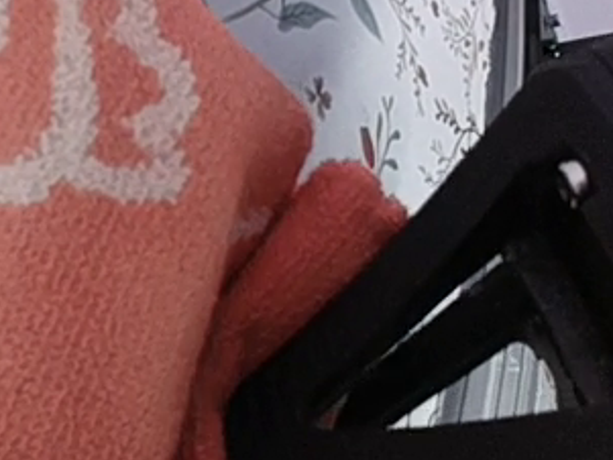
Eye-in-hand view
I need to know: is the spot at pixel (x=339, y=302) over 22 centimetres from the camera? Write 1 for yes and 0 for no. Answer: 0
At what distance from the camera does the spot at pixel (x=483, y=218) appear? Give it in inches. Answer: About 3.8 inches.
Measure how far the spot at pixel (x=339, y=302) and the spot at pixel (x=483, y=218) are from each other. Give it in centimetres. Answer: About 2.4 centimetres.
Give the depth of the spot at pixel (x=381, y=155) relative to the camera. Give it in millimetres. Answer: About 187 millimetres.
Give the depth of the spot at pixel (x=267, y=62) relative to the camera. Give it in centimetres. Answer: About 14.2 centimetres.
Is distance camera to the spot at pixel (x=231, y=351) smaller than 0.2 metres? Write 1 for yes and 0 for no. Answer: 1
